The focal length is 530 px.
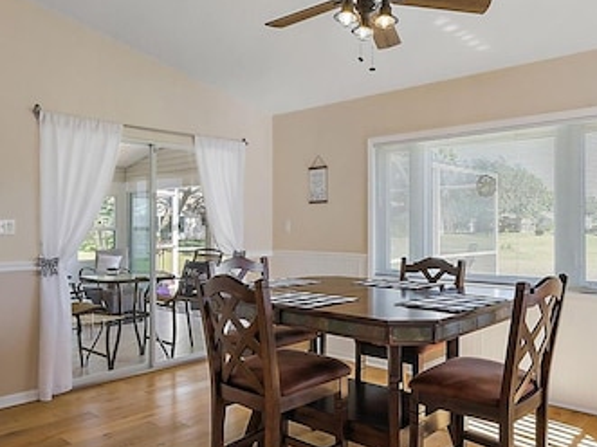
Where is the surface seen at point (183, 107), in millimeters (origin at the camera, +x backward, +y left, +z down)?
(-4655, 951, -992)

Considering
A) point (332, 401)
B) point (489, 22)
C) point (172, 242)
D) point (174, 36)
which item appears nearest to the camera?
point (332, 401)

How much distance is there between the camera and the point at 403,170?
4.38 m

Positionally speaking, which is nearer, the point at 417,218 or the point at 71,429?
the point at 71,429

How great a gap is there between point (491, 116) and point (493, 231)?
0.84 meters

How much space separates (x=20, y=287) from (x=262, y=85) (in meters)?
2.40

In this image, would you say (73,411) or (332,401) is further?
(73,411)

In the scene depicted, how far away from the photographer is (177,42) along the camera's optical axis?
13.3 ft

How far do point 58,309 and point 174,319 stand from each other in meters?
1.03

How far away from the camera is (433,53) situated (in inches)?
141

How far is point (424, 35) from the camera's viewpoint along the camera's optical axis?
3391 millimetres

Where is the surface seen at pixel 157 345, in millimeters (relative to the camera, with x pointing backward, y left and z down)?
(-4643, 1150, 1021)

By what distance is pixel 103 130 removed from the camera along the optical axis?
4185mm

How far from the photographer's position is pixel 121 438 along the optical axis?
3151 mm

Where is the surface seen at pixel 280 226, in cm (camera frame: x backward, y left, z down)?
(-532, 15, 2)

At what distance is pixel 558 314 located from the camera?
6.79 ft

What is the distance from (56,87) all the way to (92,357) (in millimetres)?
2039

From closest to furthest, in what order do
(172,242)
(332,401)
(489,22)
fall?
1. (332,401)
2. (489,22)
3. (172,242)

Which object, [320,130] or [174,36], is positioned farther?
[320,130]

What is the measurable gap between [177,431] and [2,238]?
5.79 ft

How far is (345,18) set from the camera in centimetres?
223

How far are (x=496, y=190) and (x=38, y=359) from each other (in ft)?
11.3

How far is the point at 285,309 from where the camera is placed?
7.38ft
